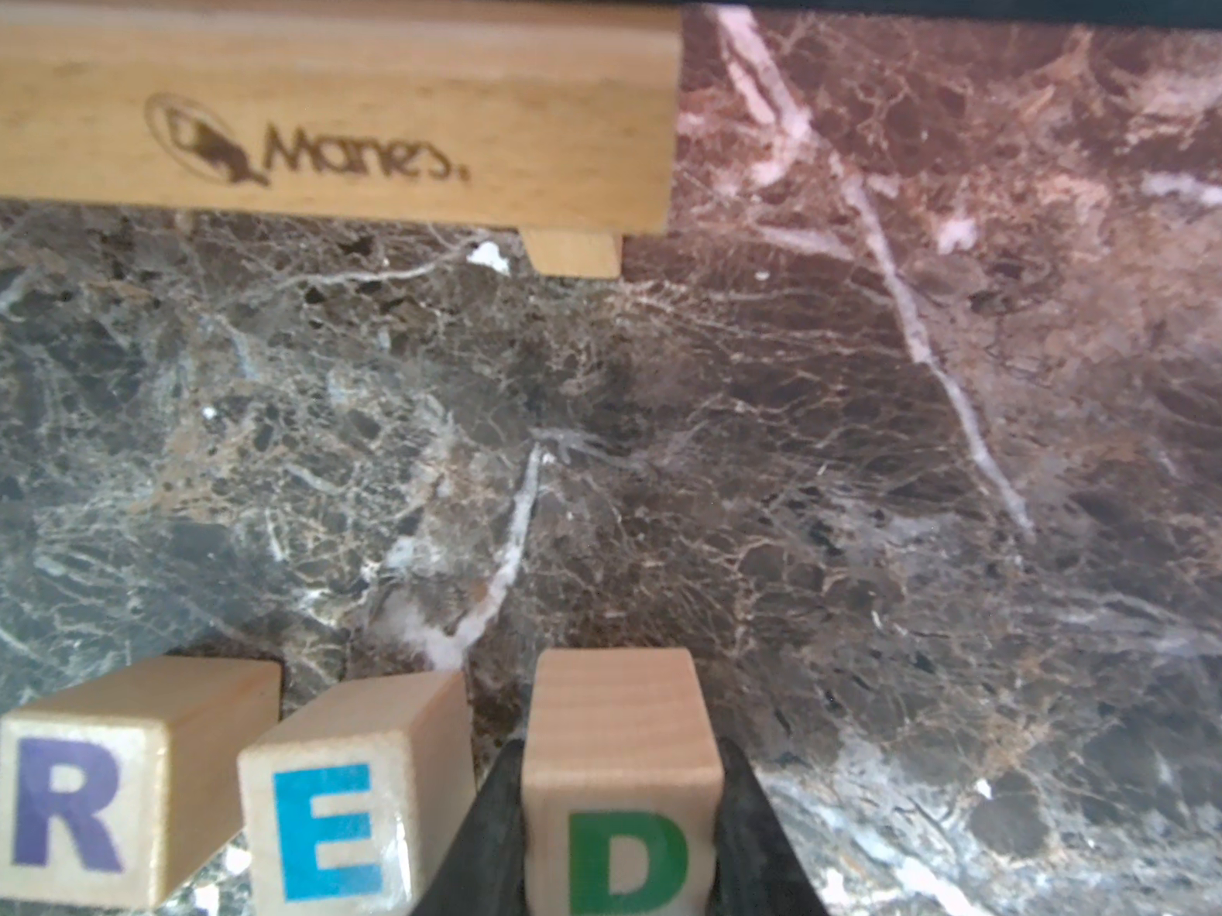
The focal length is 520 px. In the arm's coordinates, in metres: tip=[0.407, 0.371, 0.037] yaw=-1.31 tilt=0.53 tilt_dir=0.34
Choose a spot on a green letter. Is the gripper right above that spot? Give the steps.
Green letter: at (599, 828)
Where the gripper would land: (619, 764)
Error right in the image: about -0.002 m
Error up in the image: about 0.000 m
Image right, in the arm's axes = (cos(yaw), sin(yaw)) = (cos(-1.31), sin(-1.31)) = (0.258, -0.966)
Image up, in the arm's axes = (-sin(yaw), cos(yaw)) = (0.966, 0.258)
Move = error right * image right + error up * image up = -0.002 * (0.258, -0.966) + 0.000 * (0.966, 0.258) = (-0.001, 0.002) m
Goal = tip + move = (0.407, 0.371) + (-0.001, 0.002) = (0.406, 0.373) m
Length of the move = sqrt((-0.001)^2 + 0.002^2) = 0.002 m
Lined up (within 0.02 m)? 0.002 < 0.02, so yes
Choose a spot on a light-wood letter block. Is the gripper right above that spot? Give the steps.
Light-wood letter block: at (619, 786)
Where the gripper would land: (619, 764)
Error right in the image: about 0.002 m
Error up in the image: about 0.006 m, ignoring height (the point only appears below the landing spot because of the viewpoint)
Image right, in the arm's axes = (cos(yaw), sin(yaw)) = (cos(-1.31), sin(-1.31)) = (0.258, -0.966)
Image up, in the arm's axes = (-sin(yaw), cos(yaw)) = (0.966, 0.258)
Move = error right * image right + error up * image up = 0.002 * (0.258, -0.966) + 0.006 * (0.966, 0.258) = (0.006, 0.000) m
Goal = tip + move = (0.407, 0.371) + (0.006, 0.000) = (0.413, 0.371) m
Length of the move = sqrt(0.006^2 + 0.000^2) = 0.006 m
Lined up (within 0.02 m)? 0.006 < 0.02, so yes
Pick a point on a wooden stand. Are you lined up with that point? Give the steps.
Wooden stand: at (279, 101)
Where the gripper would land: (619, 764)
Error right in the image: about -0.036 m
Error up in the image: about 0.085 m
Image right, in the arm's axes = (cos(yaw), sin(yaw)) = (cos(-1.31), sin(-1.31)) = (0.258, -0.966)
Image up, in the arm's axes = (-sin(yaw), cos(yaw)) = (0.966, 0.258)
Move = error right * image right + error up * image up = -0.036 * (0.258, -0.966) + 0.085 * (0.966, 0.258) = (0.073, 0.057) m
Goal = tip + move = (0.407, 0.371) + (0.073, 0.057) = (0.480, 0.428) m
Length of the move = sqrt(0.073^2 + 0.057^2) = 0.093 m
Lined up (within 0.02 m)? 0.093 >= 0.02, so no
